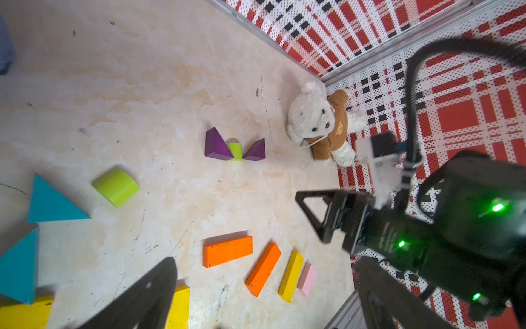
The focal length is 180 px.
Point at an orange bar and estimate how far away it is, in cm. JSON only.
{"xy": [220, 252], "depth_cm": 29.2}
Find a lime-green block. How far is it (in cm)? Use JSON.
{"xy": [117, 186], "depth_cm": 21.3}
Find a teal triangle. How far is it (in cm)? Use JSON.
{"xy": [50, 207], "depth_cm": 16.7}
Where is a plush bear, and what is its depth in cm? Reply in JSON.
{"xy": [320, 125], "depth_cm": 46.4}
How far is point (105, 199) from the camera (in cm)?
21.6
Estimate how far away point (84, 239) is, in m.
0.199
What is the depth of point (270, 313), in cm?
36.1
